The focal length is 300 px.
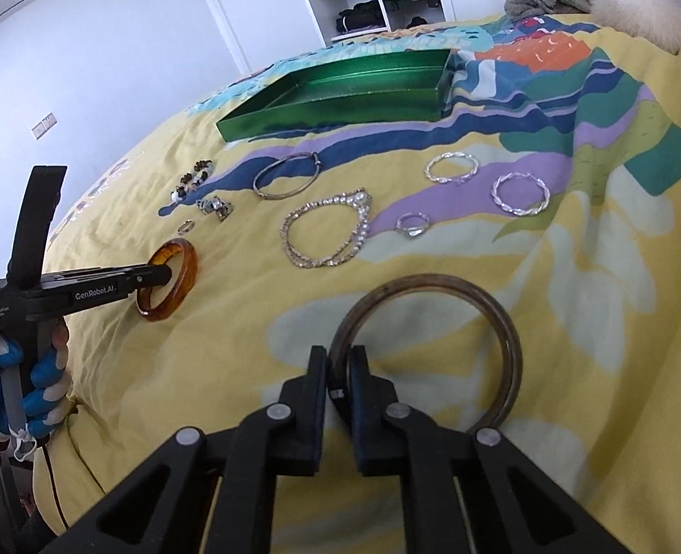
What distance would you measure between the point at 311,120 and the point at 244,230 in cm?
16.5

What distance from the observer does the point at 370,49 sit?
1.749 feet

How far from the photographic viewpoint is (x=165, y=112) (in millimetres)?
1642

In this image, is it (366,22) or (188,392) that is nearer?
(188,392)

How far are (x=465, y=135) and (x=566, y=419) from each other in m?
0.213

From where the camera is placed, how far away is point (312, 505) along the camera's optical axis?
91mm

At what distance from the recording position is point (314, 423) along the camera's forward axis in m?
0.077

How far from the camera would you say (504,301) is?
11.4cm

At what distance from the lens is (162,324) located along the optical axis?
0.612 feet

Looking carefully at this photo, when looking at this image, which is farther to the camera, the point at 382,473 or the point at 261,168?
the point at 261,168

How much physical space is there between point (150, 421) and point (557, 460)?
0.204 meters

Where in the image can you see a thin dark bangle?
[507,331]

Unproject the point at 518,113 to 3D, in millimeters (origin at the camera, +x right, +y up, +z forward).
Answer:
(160, 146, 200)

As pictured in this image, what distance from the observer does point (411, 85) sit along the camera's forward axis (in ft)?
1.064

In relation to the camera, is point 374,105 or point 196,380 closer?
point 196,380

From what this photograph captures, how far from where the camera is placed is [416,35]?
60.2 cm

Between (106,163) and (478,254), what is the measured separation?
6.876 ft

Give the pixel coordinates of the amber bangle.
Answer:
(180,282)

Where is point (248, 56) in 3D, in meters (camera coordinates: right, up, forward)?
(-0.809, 1.954, 1.994)
